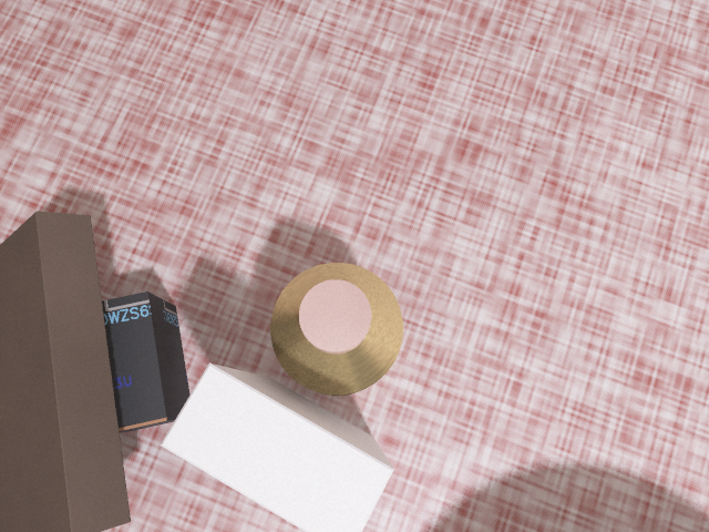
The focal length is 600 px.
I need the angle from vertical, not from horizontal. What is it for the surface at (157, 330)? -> 1 degree
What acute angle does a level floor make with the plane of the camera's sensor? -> 12 degrees
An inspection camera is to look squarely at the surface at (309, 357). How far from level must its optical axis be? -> 34 degrees
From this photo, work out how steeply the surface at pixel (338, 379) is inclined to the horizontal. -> 56 degrees
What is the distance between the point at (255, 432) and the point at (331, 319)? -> 5.8 cm
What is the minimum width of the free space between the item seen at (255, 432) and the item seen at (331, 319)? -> 0.8 cm
